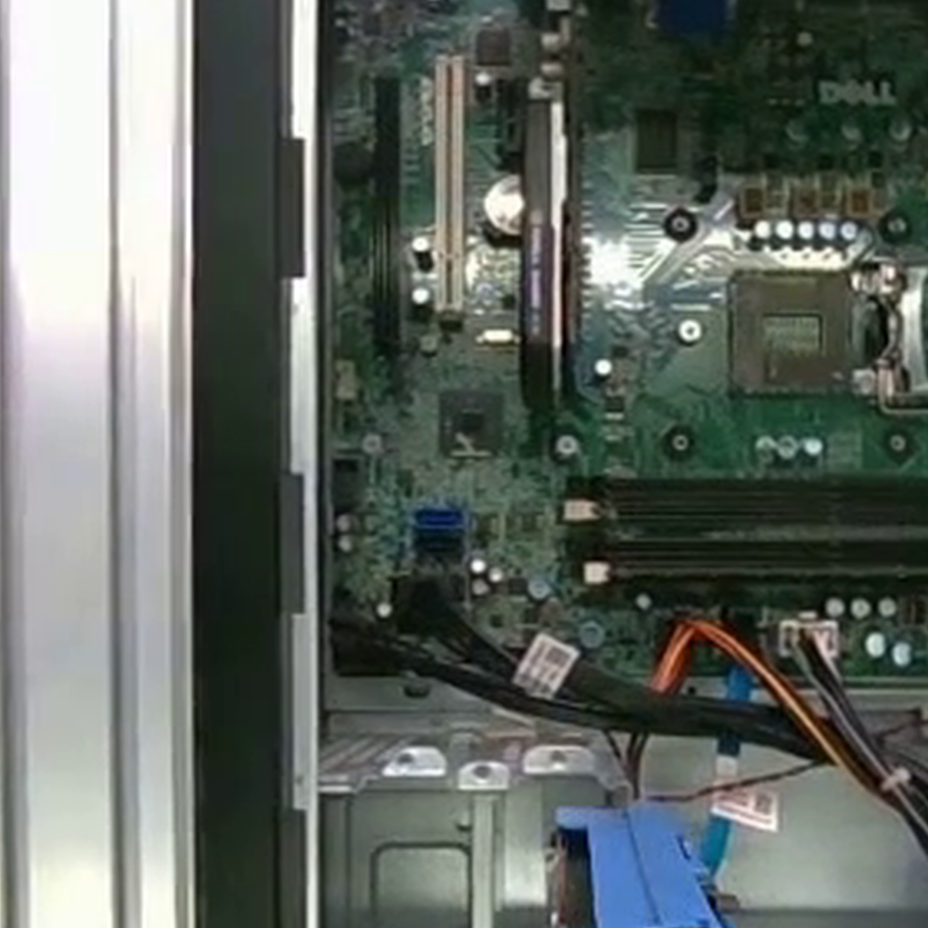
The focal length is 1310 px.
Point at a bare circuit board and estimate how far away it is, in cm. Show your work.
Position in the image: (685, 298)
Endpoints: (670, 611), (703, 31)
Apparent size = √((703 - 670)² + (611 - 31)²) = 581 px
Real size ≈ 20.1 cm
Distance from the camera = focal length × real size / apparent size = 1310 × 20.1 / 581 = 45.3 cm
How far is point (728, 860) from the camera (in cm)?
47.4
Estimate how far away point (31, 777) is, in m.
0.467
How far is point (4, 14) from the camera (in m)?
0.464
